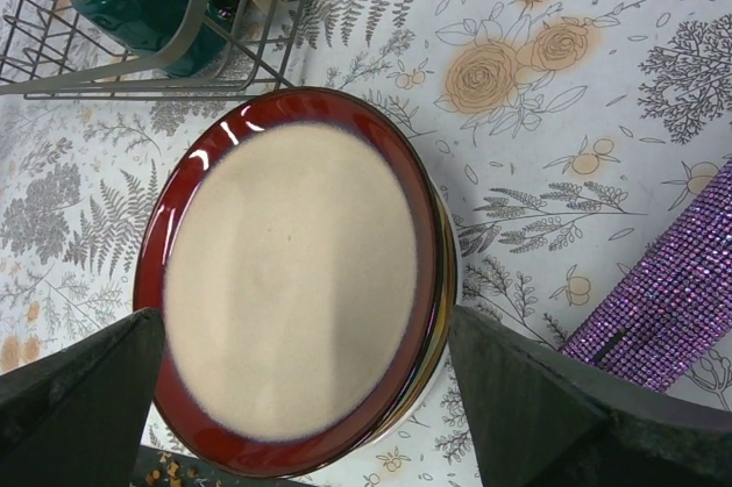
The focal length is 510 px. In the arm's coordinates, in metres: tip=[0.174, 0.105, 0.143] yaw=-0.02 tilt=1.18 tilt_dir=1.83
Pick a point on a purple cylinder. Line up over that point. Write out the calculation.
Purple cylinder: at (718, 262)
Spot straight below the gripper: (410, 333)
Gap right in the picture ≈ 0.109 m
Gap up in the picture ≈ 0.022 m
Picture right, in the arm's axes = (cos(yaw), sin(yaw)) = (cos(-0.02), sin(-0.02)) = (1.000, -0.020)
Picture up, in the arm's axes = (-sin(yaw), cos(yaw)) = (0.020, 1.000)
Move = gap right × picture right + gap up × picture up = 0.109 × (1.000, -0.020) + 0.022 × (0.020, 1.000) = (0.109, 0.020) m
Goal = tip + move = (0.174, 0.105) + (0.109, 0.020) = (0.283, 0.125) m
Length of the move = √(0.109² + 0.020²) = 0.111 m
Lined up before the move (within 0.02 m)? 0.111 ≥ 0.02, so no
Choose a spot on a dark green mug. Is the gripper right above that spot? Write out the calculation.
Dark green mug: at (133, 1)
Spot straight below the gripper: (410, 333)
Gap right in the picture ≈ -0.161 m
Gap up in the picture ≈ 0.214 m
Picture right, in the arm's axes = (cos(yaw), sin(yaw)) = (cos(-0.02), sin(-0.02)) = (1.000, -0.020)
Picture up, in the arm's axes = (-sin(yaw), cos(yaw)) = (0.020, 1.000)
Move = gap right × picture right + gap up × picture up = -0.161 × (1.000, -0.020) + 0.214 × (0.020, 1.000) = (-0.157, 0.217) m
Goal = tip + move = (0.174, 0.105) + (-0.157, 0.217) = (0.017, 0.322) m
Length of the move = √((-0.157)² + 0.217²) = 0.268 m
Lined up (within 0.02 m)? 0.268 ≥ 0.02, so no
